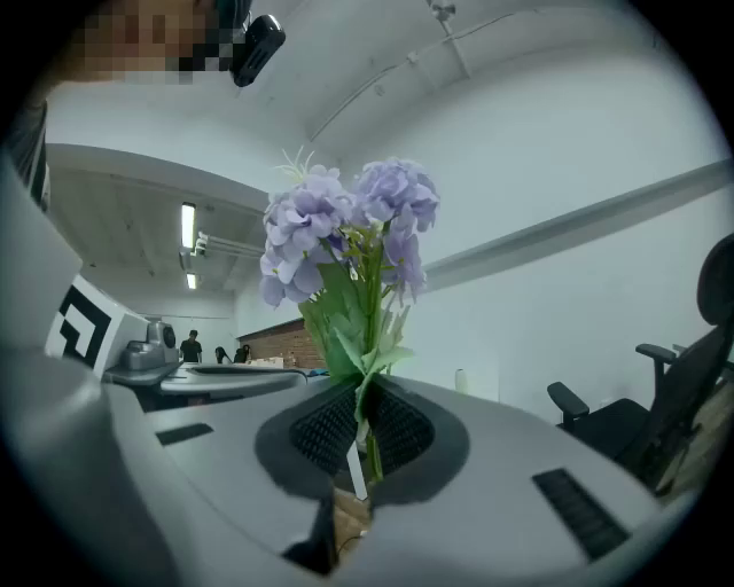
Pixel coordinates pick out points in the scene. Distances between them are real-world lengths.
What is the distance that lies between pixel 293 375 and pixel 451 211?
32.15 inches

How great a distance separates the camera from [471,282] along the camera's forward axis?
2.216ft

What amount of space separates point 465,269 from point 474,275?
0.154 feet

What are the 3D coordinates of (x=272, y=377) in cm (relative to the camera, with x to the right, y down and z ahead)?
(-6.5, 5.8, 10.2)

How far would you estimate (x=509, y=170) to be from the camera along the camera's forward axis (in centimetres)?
46.1

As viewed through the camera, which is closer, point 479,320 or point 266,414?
point 266,414

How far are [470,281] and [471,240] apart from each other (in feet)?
0.574

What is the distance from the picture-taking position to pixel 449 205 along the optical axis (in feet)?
2.225

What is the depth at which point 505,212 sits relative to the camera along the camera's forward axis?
52.5 cm

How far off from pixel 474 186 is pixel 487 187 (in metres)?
0.057

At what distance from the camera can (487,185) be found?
1.768 feet

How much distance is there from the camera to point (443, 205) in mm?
697

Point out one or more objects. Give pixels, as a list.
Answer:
- blooms (343,228)
- stems (374,459)

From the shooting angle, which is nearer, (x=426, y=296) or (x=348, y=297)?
(x=348, y=297)

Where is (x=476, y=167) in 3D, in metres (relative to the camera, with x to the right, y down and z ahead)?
(0.441, -0.506, 0.548)

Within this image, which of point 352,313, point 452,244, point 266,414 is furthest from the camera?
point 452,244

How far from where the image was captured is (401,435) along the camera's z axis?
0.223ft

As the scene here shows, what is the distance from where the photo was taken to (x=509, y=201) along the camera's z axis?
0.500 m
